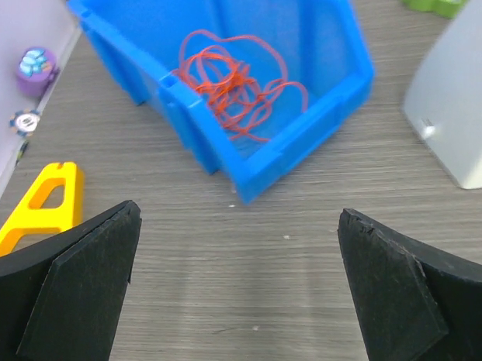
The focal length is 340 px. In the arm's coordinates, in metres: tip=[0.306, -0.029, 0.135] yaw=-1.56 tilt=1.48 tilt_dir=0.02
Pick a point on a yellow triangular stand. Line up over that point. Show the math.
Yellow triangular stand: pixel (32, 219)
Where the gripper would land: (266, 293)
Error right in the picture ≈ -0.207 m
Error up in the picture ≈ 0.070 m
Picture right, in the arm's axes = (cos(yaw), sin(yaw)) = (cos(-1.56), sin(-1.56)) = (0.011, -1.000)
Picture up, in the arm's axes = (-sin(yaw), cos(yaw)) = (1.000, 0.011)
Move = error right · picture right + error up · picture up = -0.207 · (0.011, -1.000) + 0.070 · (1.000, 0.011) = (0.068, 0.208) m
Goal = tip + move = (0.306, -0.029) + (0.068, 0.208) = (0.374, 0.179) m
Distance to move = √(0.068² + 0.208²) = 0.219 m
Lined up before moving (within 0.02 m)? 0.219 ≥ 0.02, so no
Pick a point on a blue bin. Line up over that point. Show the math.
Blue bin: pixel (137, 22)
Where the gripper would land: (266, 293)
Error right in the picture ≈ -0.115 m
Error up in the picture ≈ 0.257 m
Picture right, in the arm's axes = (cos(yaw), sin(yaw)) = (cos(-1.56), sin(-1.56)) = (0.011, -1.000)
Picture up, in the arm's axes = (-sin(yaw), cos(yaw)) = (1.000, 0.011)
Move = error right · picture right + error up · picture up = -0.115 · (0.011, -1.000) + 0.257 · (1.000, 0.011) = (0.256, 0.118) m
Goal = tip + move = (0.306, -0.029) + (0.256, 0.118) = (0.562, 0.089) m
Distance to move = √(0.256² + 0.118²) = 0.282 m
Lined up before moving (within 0.02 m)? 0.282 ≥ 0.02, so no
